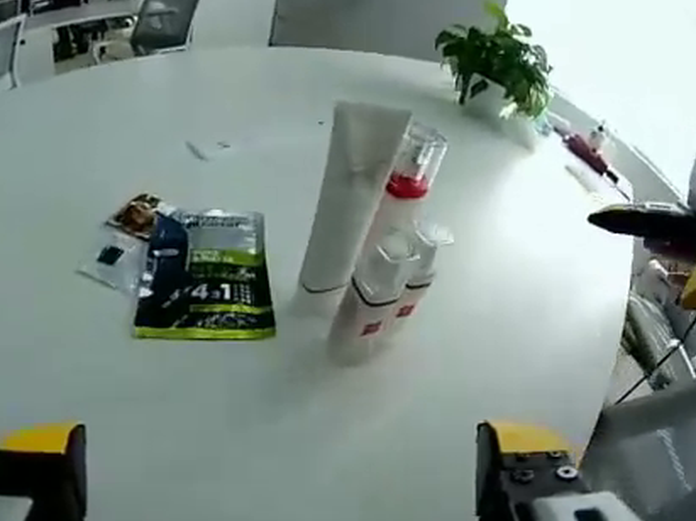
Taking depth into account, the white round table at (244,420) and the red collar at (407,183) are 20.7 cm apart.
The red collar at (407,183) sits 25.8 cm from the camera.
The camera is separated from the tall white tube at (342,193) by 22.4 cm.
